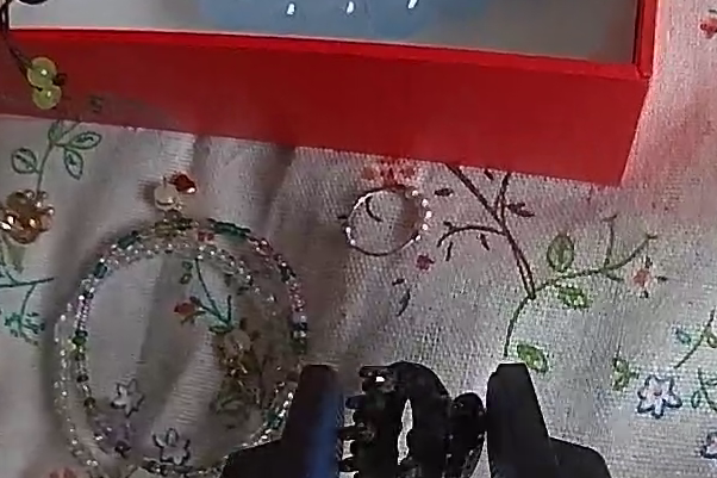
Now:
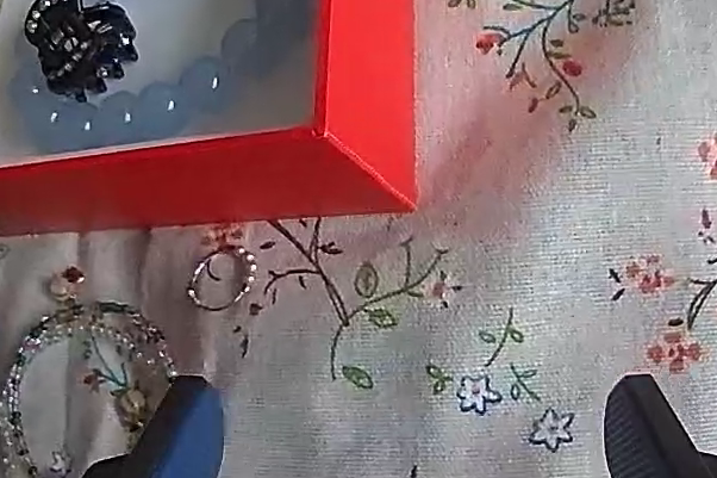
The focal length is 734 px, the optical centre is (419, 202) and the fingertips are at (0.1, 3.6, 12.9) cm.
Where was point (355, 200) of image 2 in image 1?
[567, 161]
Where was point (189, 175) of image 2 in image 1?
[427, 87]
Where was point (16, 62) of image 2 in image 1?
out of view
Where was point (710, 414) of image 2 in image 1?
out of view
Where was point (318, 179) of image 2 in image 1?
[559, 127]
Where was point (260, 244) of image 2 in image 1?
[434, 189]
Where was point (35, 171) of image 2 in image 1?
[214, 44]
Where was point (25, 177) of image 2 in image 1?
[198, 49]
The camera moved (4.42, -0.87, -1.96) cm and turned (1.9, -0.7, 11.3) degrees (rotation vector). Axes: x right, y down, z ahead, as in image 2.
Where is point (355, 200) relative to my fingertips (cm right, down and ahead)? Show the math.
Match in image 1: (567, 161)
Lens distortion: small
Without the rotation = (567, 161) rotated by (-1.9, 0.7, -11.3) degrees = (567, 156)
Shift in x = 567 - 355 = 212 px
Pixels from centre = 567 - 419 = 148 px
Depth = (focal length × move right - pixels from centre × move ahead) / shift = (734 × 4.42 - 148 × (-1.96)) / 212 = (3244.28 - (-290.08)) / 212 = 3534.36 / 212 = 16.7 cm
Right of the camera = (x - centre x) × depth / focal length = (355 - 419) × 16.7 / 734 = -1.5 cm
Down from the camera = (y - centre y) × depth / focal length = (200 - 202) × 16.7 / 734 = 0.0 cm
From the fingertips = (right, down, depth) - fingertips = (-1.5, 0.0, 16.7) - (0.1, 3.6, 12.9) = (-1.6, -3.6, 3.8) cm
Is that point where the fingertips would close? no
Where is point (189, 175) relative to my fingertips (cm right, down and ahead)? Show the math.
Match in image 1: (427, 87)
Lens distortion: small
Without the rotation = (427, 87) rotated by (-1.9, 0.7, -11.3) degrees = (416, 111)
Shift in x = 416 - 189 = 227 px
Pixels from centre = 416 - 419 = -3 px
Depth = (focal length × move right - pixels from centre × move ahead) / shift = (734 × 4.42 - (-3) × (-1.96)) / 227 = (3244.28 - 5.88) / 227 = 3238.4 / 227 = 14.3 cm
Right of the camera ≈ -4.6 cm
Down from the camera ≈ -0.5 cm
From the fingertips = (right, down, depth) - fingertips = (-4.6, -0.5, 14.3) - (0.1, 3.6, 12.9) = (-4.7, -4.1, 1.4) cm
Is that point where the fingertips would close? no
